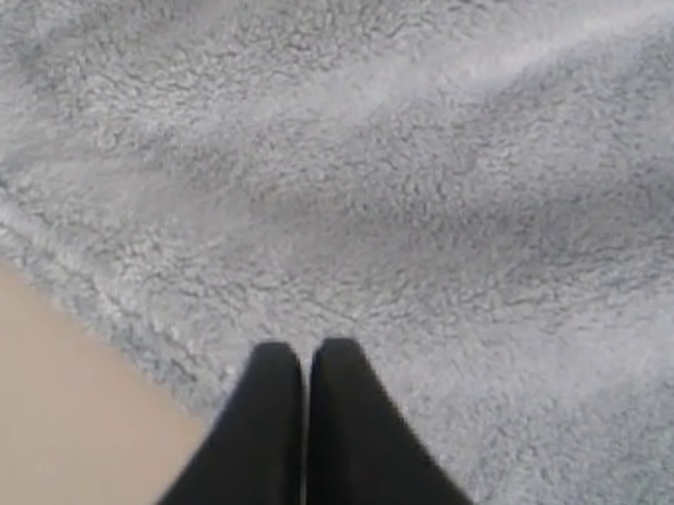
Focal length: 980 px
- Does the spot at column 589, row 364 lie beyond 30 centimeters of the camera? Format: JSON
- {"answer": false}
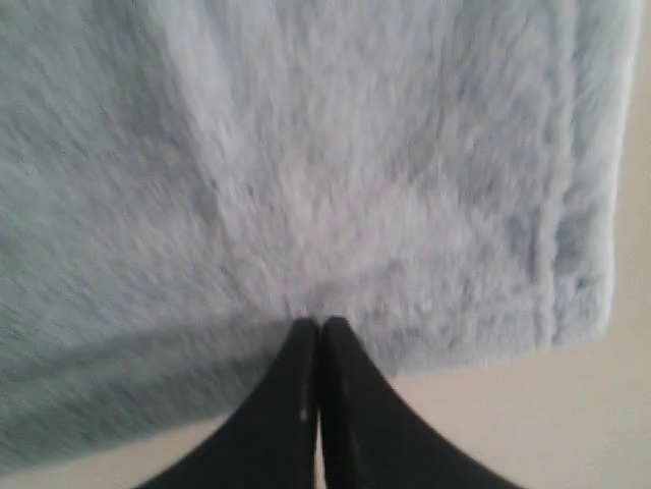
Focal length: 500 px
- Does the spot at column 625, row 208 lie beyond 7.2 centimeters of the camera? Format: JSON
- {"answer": true}
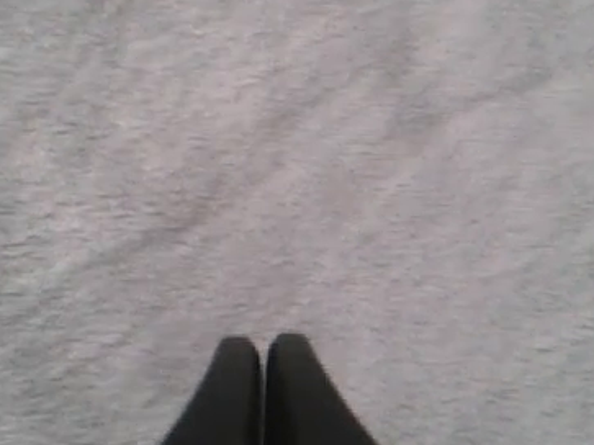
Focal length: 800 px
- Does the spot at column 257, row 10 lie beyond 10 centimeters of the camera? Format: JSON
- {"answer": true}
